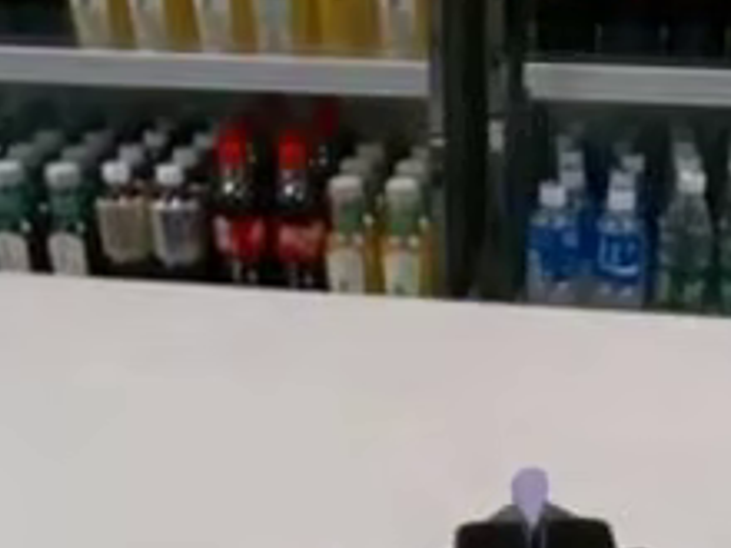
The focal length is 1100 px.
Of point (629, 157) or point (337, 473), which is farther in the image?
point (629, 157)

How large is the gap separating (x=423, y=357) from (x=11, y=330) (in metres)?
0.183

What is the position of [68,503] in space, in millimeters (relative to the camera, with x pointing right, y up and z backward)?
(-99, -79, -393)

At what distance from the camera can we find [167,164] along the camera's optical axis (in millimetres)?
1447

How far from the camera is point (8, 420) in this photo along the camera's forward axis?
0.446m

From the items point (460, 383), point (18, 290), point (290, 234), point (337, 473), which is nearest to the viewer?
point (337, 473)

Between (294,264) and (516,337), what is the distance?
3.152 feet

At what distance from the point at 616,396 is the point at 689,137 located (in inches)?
42.20

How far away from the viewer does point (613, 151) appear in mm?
1470

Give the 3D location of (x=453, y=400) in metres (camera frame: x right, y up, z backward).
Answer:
(0.036, -0.050, -0.435)

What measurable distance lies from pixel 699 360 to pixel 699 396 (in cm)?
3.2

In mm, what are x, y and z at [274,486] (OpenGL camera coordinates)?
(-30, -74, -391)

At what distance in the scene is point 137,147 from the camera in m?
1.526

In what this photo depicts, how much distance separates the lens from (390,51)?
4.288 feet

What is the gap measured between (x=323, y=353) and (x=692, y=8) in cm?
90.6

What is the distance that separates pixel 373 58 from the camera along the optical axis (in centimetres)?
132.5

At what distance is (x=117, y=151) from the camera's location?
4.985 feet

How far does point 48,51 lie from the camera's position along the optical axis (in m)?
1.378

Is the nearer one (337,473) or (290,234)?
(337,473)

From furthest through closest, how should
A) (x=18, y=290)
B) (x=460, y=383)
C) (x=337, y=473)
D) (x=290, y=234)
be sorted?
(x=290, y=234), (x=18, y=290), (x=460, y=383), (x=337, y=473)

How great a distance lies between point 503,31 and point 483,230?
23.8 cm

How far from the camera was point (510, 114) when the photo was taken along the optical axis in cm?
123.8
